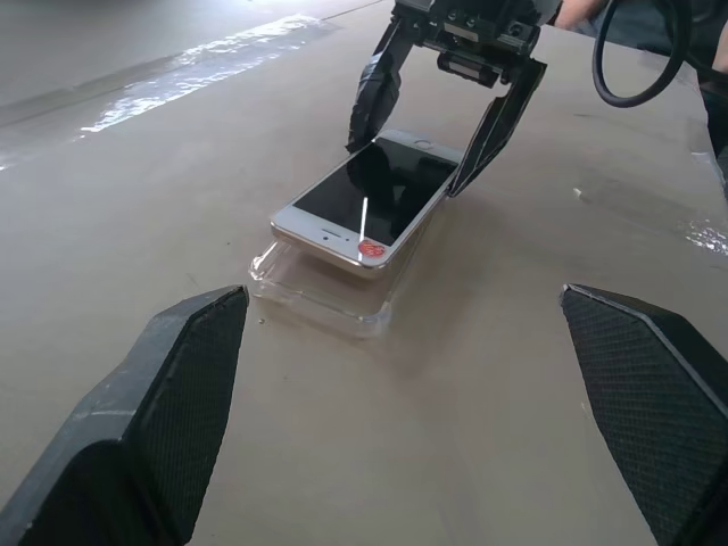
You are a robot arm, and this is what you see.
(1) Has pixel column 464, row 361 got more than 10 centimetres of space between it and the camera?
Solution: yes
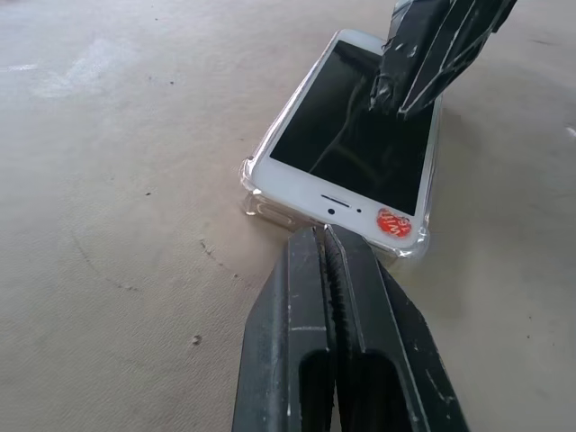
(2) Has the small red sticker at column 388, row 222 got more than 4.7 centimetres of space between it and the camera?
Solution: yes
